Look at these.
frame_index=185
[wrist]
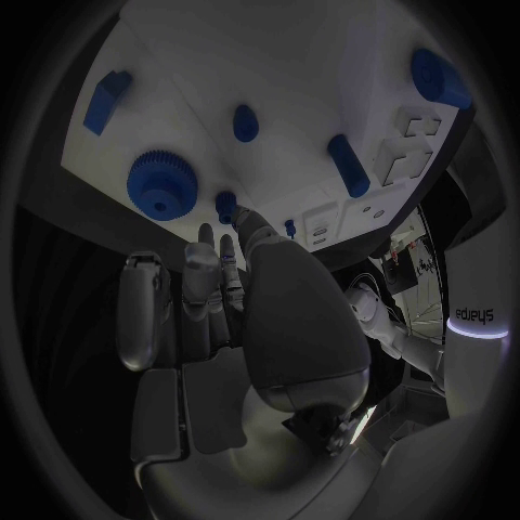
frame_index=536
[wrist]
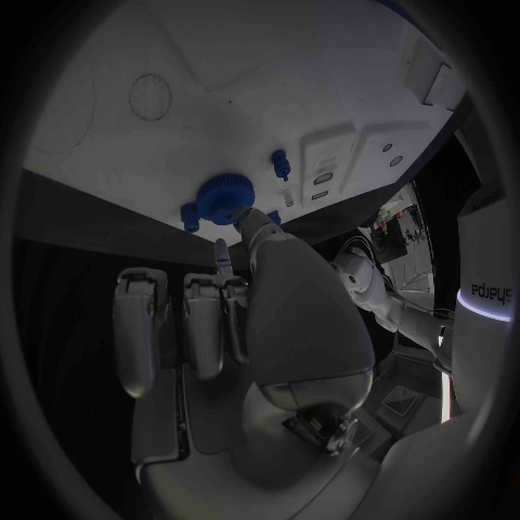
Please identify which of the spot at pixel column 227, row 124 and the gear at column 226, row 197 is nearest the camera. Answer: the spot at pixel column 227, row 124
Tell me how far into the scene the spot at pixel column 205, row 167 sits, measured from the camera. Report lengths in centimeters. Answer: 10.9 cm
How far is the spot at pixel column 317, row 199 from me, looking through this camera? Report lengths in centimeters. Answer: 20.2 cm
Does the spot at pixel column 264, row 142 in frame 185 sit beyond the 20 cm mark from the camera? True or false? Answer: false
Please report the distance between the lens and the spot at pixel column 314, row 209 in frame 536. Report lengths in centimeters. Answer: 26.2 cm
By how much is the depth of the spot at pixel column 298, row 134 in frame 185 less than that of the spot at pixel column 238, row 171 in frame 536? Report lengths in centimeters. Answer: 4.2 cm
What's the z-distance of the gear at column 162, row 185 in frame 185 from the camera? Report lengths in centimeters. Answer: 9.1 cm
